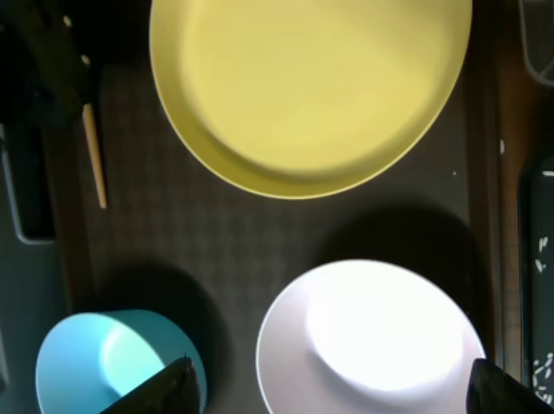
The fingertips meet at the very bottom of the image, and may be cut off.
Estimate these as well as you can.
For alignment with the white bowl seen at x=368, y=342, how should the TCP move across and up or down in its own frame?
Right: 2.4 cm, down: 9.5 cm

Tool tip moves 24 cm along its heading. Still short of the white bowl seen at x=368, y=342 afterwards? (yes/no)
No

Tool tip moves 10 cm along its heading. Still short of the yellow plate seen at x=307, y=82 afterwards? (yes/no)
Yes

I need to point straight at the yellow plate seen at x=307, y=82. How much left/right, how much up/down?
Left: 1.3 cm, up: 4.9 cm

